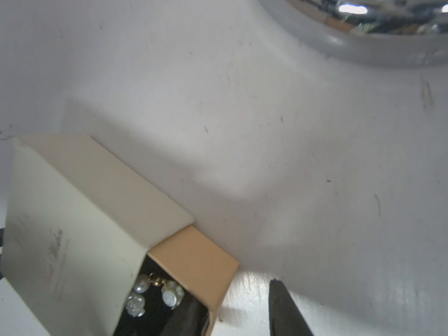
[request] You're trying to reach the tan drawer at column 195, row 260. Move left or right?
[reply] left
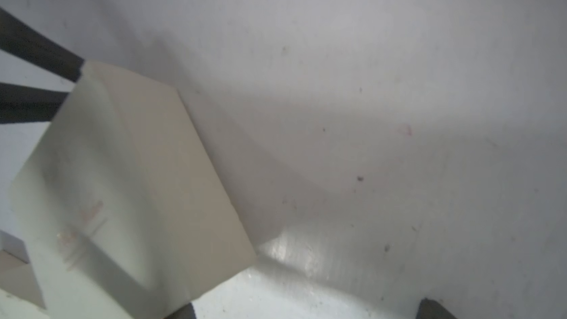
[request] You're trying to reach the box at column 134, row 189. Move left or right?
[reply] left
